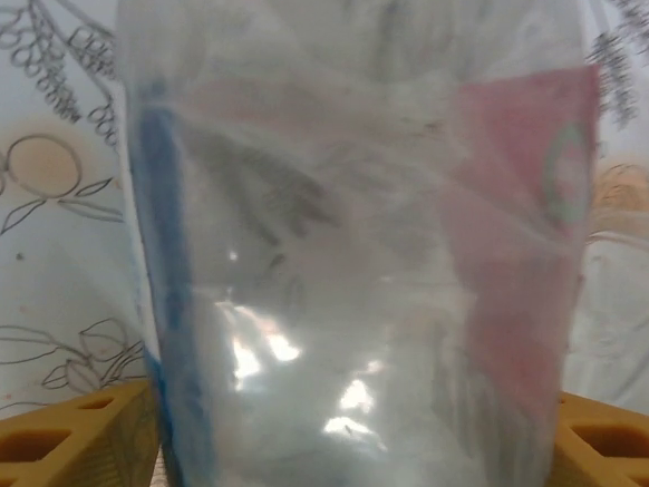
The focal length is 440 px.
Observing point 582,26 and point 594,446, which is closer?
point 594,446

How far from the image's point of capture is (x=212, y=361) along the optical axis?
0.09 m

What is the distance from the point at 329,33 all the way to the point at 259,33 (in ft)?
0.04

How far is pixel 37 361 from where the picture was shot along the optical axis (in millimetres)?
85

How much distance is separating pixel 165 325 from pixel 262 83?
53mm

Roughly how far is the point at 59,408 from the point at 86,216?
0.04 meters

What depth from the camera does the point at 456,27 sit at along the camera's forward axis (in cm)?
9.2

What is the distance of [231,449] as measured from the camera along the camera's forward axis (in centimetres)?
9.1

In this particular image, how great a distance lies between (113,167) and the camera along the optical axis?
79mm

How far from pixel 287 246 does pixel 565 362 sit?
10.1 cm

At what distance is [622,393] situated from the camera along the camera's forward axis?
6.11 inches

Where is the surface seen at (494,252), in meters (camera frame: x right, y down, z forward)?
(0.042, 0.002, 0.109)

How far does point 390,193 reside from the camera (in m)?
0.10

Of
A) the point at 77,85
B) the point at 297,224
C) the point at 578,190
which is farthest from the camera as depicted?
the point at 578,190

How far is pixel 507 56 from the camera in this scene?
98 mm

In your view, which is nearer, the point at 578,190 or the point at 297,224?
the point at 297,224

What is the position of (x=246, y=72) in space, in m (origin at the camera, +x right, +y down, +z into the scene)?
(-0.015, -0.032, 0.081)
